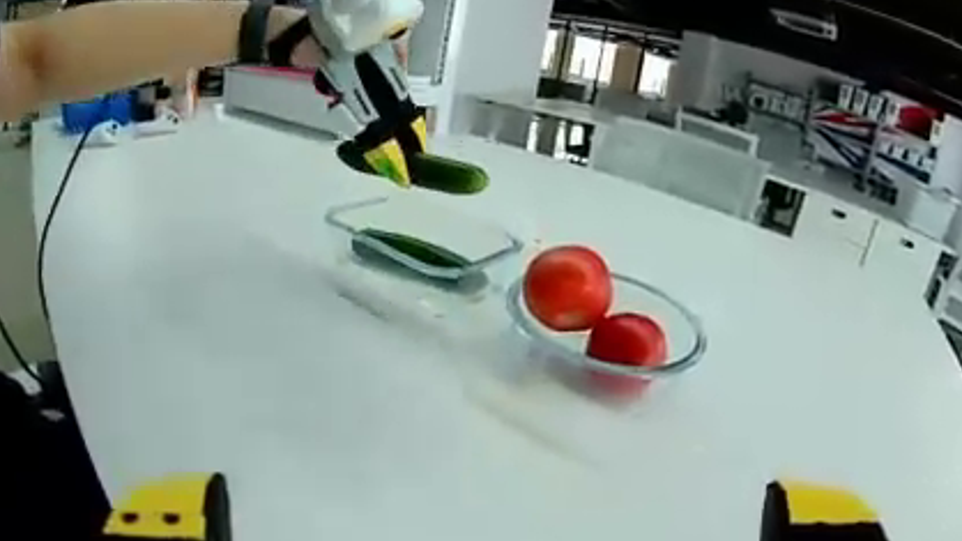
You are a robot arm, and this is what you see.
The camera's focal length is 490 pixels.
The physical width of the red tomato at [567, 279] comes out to 7.3cm.
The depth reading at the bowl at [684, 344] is 39.0cm.
